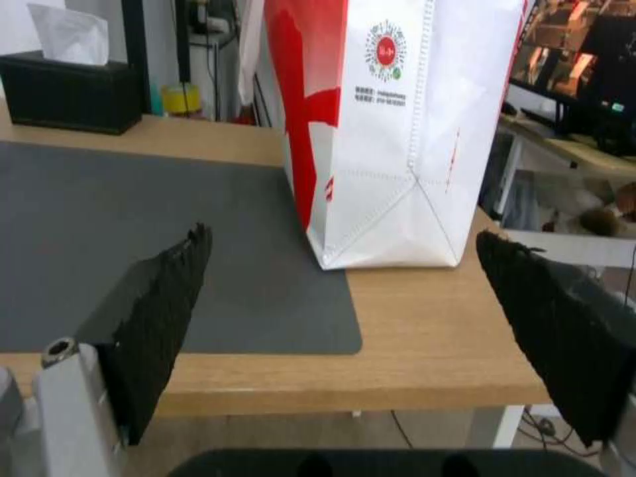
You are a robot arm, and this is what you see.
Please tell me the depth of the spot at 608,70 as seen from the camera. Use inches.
42.8 inches
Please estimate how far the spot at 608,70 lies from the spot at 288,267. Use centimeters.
131.9 centimeters
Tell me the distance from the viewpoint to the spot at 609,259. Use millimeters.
1667 millimeters
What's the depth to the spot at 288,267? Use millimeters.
414 millimeters
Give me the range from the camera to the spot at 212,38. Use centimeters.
183.0 centimeters
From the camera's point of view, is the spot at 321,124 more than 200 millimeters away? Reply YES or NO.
YES
